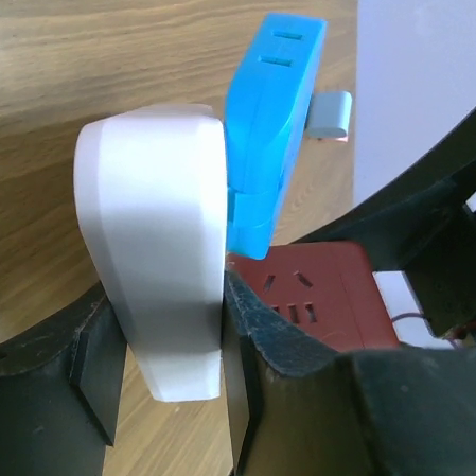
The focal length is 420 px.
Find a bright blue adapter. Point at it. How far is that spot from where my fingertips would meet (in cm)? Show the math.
Where the fingertips would meet: pixel (173, 275), depth ≈ 14.9 cm
Bright blue adapter: pixel (274, 98), depth ≈ 9.9 cm
Forward = object depth - fingertip depth = 9.9 - 14.9 = -5.0 cm
Right of the fingertips ≈ 2.6 cm
Down from the fingertips ≈ -4.8 cm
Distance = sqrt(forward^2 + right^2 + down^2) = sqrt((-5.0)^2 + 2.6^2 + (-4.8)^2) = 7.4 cm
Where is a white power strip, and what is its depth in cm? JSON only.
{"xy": [153, 214], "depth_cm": 8.7}
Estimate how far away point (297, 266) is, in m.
0.164
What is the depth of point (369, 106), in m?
0.678
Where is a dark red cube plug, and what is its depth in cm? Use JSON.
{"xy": [328, 293], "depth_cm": 15.7}
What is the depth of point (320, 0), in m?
0.442
